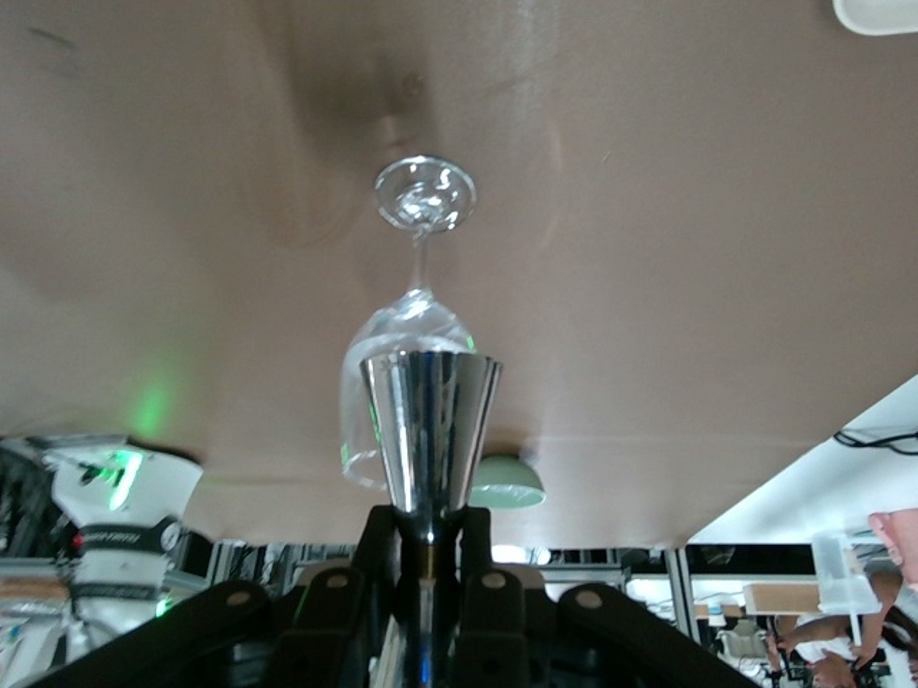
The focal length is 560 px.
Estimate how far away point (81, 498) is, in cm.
80.0
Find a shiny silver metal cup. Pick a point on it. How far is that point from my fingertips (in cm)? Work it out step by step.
Where the fingertips would meet: pixel (428, 560), depth ≈ 16.4 cm
Shiny silver metal cup: pixel (432, 397), depth ≈ 14.4 cm
Forward = object depth - fingertip depth = 14.4 - 16.4 = -2.0 cm
Right of the fingertips ≈ 0.2 cm
Down from the fingertips ≈ -5.0 cm
Total distance = sqrt(forward^2 + right^2 + down^2) = sqrt((-2.0)^2 + 0.2^2 + (-5.0)^2) = 5.4 cm
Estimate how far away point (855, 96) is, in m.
0.31
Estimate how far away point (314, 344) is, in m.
0.56
